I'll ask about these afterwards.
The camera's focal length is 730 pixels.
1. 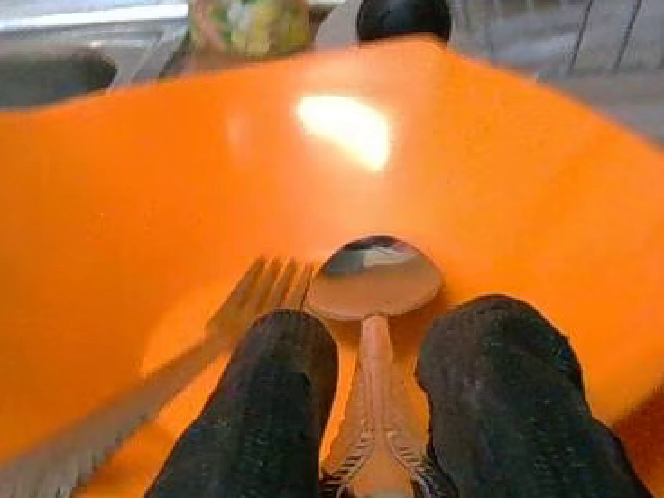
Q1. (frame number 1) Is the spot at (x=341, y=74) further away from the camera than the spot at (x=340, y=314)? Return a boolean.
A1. True

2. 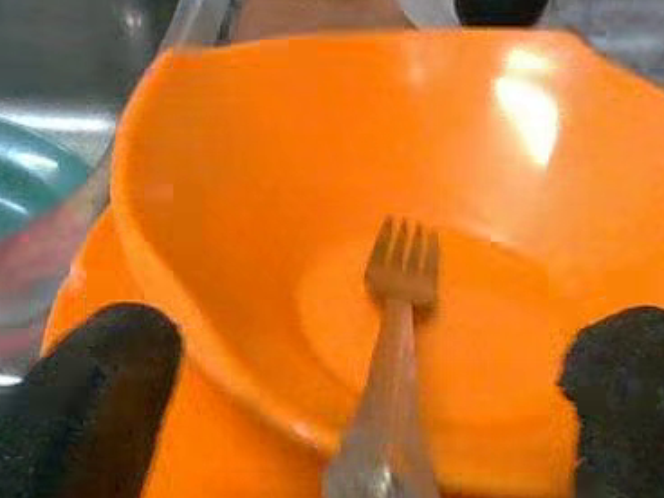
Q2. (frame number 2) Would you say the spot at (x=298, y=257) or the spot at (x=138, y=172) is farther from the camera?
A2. The spot at (x=298, y=257).

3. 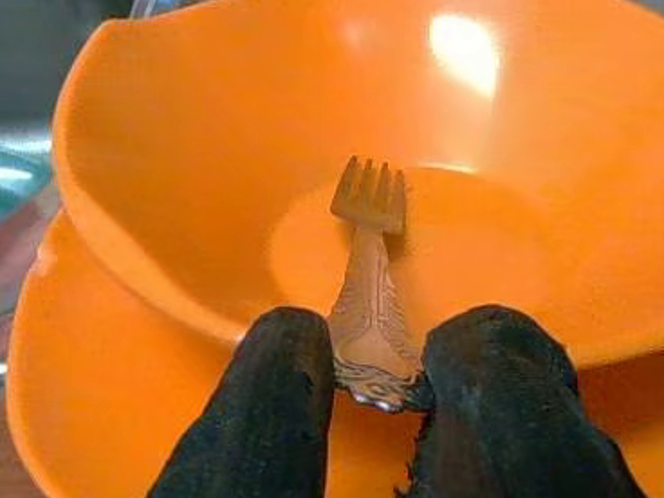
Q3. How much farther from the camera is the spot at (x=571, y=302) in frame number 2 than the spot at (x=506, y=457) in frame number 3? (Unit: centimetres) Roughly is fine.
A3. 17 cm.

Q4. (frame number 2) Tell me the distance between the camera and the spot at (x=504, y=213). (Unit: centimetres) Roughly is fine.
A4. 26 cm.

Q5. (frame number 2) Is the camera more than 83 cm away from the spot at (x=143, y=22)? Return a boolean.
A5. False

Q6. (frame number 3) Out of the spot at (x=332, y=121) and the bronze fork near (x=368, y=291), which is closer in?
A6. The bronze fork near (x=368, y=291).

